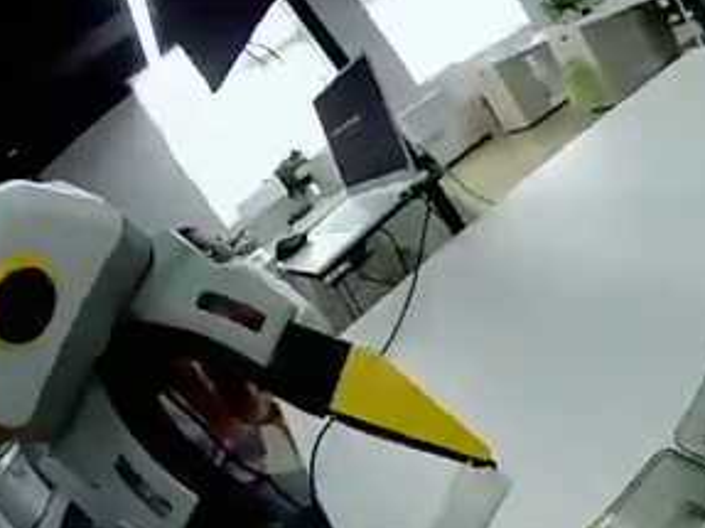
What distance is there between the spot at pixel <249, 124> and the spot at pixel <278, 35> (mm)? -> 799 millimeters or so.
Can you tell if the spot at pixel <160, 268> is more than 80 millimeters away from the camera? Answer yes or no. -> Yes.
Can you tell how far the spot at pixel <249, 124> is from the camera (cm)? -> Approximately 410.8 centimeters.
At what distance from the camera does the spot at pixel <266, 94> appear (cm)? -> I'd estimate 410.3 centimeters.
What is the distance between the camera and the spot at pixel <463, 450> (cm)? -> The depth is 12.7 centimeters.
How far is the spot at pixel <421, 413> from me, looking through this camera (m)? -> Close to 0.132 meters.
